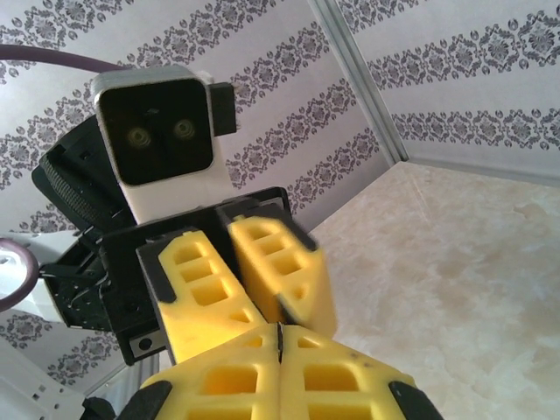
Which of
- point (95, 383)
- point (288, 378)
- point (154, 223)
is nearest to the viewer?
point (288, 378)

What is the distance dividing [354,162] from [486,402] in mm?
607

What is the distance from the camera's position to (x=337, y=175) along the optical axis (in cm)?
84.7

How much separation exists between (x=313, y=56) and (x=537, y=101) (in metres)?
0.440

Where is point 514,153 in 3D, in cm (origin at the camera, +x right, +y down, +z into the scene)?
(39.5, -10.1, 57.4)

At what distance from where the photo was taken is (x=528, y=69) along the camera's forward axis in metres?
0.468

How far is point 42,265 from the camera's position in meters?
0.262

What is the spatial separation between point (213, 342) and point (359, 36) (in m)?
0.773

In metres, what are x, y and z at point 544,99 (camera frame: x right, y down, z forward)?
(0.369, -0.159, 0.475)

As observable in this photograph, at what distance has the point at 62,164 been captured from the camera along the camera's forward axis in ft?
0.646

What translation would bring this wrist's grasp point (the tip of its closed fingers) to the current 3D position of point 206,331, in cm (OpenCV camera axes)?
(-2.2, -0.2, 0.5)

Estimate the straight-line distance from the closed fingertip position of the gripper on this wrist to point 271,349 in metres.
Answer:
0.018

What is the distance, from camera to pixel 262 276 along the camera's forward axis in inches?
4.69

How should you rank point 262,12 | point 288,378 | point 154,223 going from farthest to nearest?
point 262,12, point 154,223, point 288,378

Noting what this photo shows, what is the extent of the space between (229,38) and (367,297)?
22.17 inches

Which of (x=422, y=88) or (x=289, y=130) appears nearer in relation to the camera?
(x=422, y=88)

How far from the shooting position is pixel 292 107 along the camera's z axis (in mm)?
770

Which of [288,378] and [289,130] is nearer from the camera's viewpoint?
[288,378]

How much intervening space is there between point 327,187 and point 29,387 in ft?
2.174

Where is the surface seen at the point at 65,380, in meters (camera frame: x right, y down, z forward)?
(-0.471, 0.365, 0.746)

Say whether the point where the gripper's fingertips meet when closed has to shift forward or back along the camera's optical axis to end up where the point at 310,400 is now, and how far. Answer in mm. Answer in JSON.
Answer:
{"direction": "back", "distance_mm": 34}

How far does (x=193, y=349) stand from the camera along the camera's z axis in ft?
0.326

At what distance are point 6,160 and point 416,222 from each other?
0.752 m

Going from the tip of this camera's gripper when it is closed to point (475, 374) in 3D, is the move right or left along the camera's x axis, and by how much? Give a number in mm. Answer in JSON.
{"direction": "right", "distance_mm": 205}

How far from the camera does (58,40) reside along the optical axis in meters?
0.603

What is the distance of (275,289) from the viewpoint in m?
0.111
